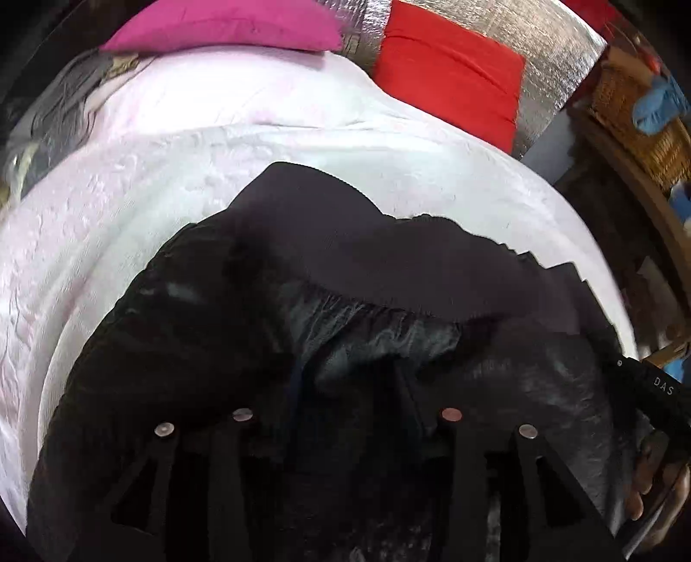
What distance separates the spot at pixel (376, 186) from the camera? 23.1 centimetres
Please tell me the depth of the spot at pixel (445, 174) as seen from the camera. 28.6 centimetres
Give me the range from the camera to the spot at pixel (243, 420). 7.3 centimetres
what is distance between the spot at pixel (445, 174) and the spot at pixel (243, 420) 32.6 centimetres
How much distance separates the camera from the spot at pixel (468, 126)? 46.9 centimetres
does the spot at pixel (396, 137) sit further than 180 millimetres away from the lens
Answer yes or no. yes
